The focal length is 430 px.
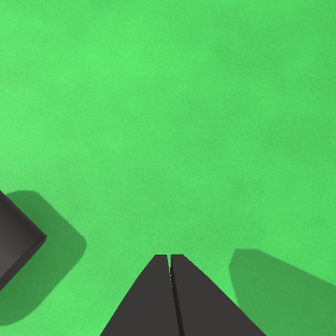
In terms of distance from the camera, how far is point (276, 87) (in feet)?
0.508

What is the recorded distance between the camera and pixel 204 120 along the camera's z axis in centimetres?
15.2

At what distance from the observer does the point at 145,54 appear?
0.152 metres

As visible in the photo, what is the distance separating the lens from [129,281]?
145 millimetres

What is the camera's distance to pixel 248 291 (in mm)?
148

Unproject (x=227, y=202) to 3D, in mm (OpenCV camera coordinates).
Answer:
(20, 11, 150)

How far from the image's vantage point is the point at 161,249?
0.480ft

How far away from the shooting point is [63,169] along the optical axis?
145mm

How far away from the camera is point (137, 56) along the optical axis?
151 mm

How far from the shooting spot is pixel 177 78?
0.152 m
